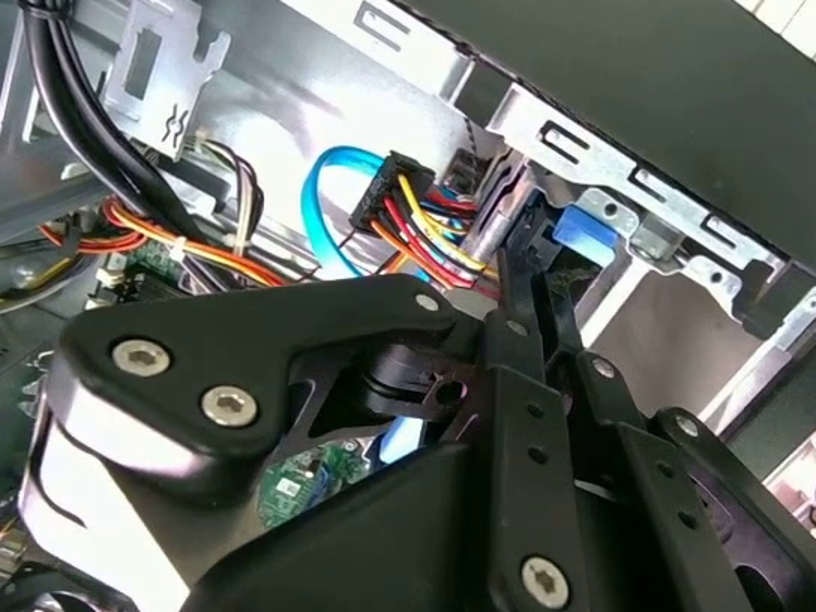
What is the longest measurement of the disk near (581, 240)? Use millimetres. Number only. 17
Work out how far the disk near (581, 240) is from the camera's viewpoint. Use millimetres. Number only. 155
